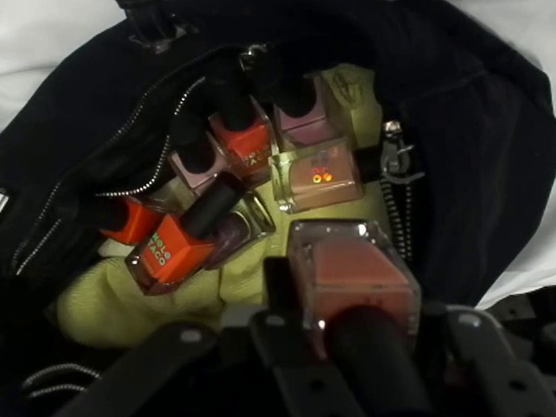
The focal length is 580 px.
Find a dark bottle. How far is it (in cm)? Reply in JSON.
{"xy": [234, 233], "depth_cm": 31.1}
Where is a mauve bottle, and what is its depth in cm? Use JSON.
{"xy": [309, 123], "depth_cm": 27.3}
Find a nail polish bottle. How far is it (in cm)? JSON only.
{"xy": [362, 271], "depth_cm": 14.0}
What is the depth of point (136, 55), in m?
0.251
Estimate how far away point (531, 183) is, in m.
0.281
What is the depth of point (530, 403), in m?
0.092
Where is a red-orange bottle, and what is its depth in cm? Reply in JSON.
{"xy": [248, 142], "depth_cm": 28.7}
